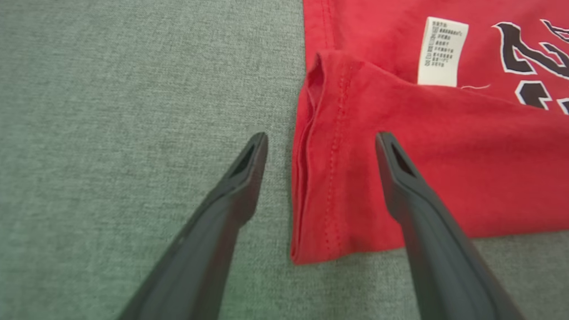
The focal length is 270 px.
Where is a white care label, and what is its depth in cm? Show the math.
Location: (442, 53)
Endpoints: (435, 85), (448, 20)
Span in pixels = √((448 - 435)² + (85 - 20)²) = 66 px
True span ≈ 3.1 cm
Depth = focal length · true span / span in pixels = 270 · 3.1 / 66 = 12.7 cm
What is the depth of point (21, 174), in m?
0.091
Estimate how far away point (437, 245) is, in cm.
6.4
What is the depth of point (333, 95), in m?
0.111
